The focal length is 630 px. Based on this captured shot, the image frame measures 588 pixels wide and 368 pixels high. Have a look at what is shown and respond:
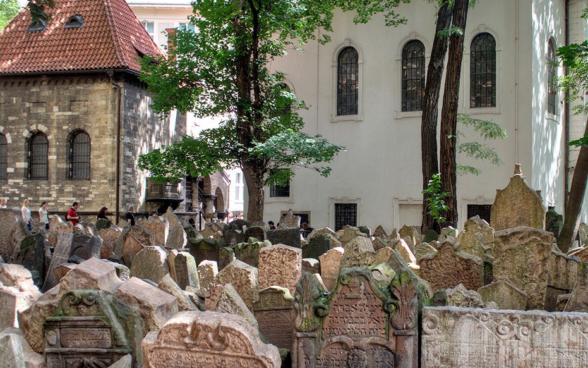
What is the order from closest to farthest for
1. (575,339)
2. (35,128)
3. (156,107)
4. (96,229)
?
1. (575,339)
2. (96,229)
3. (156,107)
4. (35,128)

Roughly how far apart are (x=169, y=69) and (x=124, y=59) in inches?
268

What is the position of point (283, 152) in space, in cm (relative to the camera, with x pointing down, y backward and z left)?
(-90, -1836, 30)

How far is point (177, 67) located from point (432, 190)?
8678 mm

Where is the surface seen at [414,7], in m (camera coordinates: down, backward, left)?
(-6.36, -22.86, -4.36)

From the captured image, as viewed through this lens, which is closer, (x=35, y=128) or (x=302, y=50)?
(x=302, y=50)

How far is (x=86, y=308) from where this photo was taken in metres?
4.92

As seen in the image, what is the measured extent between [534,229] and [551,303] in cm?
99

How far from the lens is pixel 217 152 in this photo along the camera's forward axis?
757 inches

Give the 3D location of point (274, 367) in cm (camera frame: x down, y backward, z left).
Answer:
(125, -431, 13)

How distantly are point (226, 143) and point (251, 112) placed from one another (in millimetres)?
1280

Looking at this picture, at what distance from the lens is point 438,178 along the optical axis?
51.5 ft

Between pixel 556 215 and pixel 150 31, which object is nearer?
pixel 556 215

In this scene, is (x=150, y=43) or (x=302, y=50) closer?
(x=302, y=50)

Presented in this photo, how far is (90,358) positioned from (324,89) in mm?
20074

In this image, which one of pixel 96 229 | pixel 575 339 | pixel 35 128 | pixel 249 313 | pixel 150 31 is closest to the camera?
pixel 575 339

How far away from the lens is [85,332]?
492 centimetres

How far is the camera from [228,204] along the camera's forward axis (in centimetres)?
4030

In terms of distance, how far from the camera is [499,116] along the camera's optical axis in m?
21.2

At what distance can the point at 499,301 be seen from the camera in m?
6.52

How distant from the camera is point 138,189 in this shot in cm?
2586

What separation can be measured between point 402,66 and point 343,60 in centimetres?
237

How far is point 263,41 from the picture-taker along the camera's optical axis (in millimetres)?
21549
